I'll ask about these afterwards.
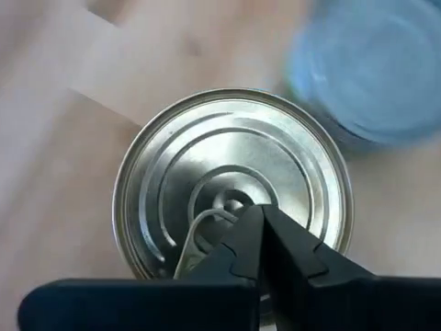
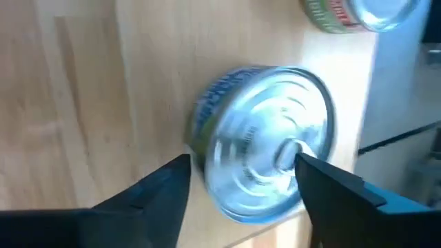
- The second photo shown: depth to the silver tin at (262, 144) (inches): 4.6
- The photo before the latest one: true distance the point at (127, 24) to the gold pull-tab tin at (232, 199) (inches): 3.7
